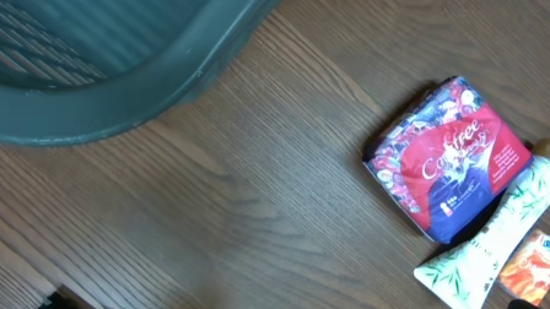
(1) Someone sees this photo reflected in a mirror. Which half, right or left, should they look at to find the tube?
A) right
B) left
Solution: B
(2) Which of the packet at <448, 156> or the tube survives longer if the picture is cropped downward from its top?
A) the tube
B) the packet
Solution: A
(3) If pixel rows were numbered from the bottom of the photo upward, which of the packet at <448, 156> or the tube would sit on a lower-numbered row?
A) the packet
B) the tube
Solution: B
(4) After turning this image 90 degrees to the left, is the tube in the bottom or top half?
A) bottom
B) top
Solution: B
